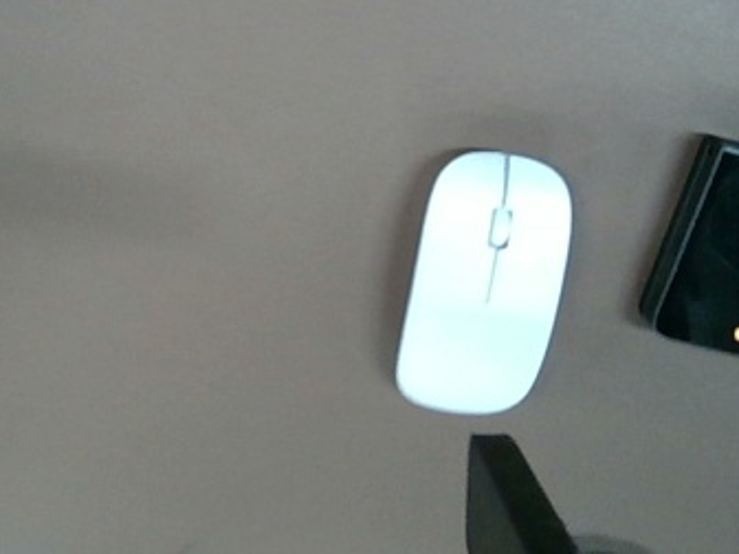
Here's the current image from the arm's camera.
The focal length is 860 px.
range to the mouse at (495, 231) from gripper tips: 189 mm
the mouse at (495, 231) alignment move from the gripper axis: right: 96 mm / up: 20 mm
